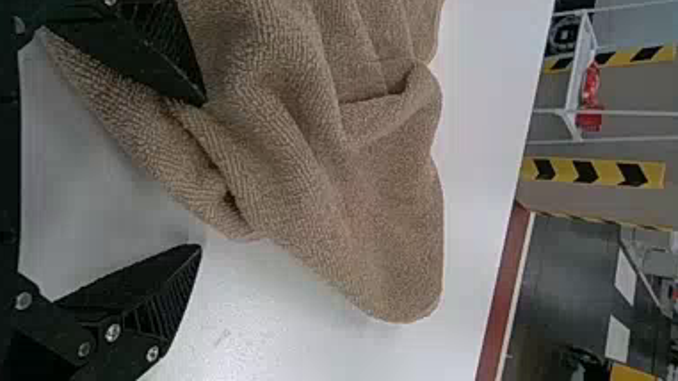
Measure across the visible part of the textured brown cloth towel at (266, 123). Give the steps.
Real size ≈ 19.1 cm
Endpoints: (89, 108), (431, 138)
Size in the image = √((431 − 89)² + (138 − 108)²) = 343 px
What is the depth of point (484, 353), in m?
2.38
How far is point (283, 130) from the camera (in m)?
0.18
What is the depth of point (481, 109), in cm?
39.4
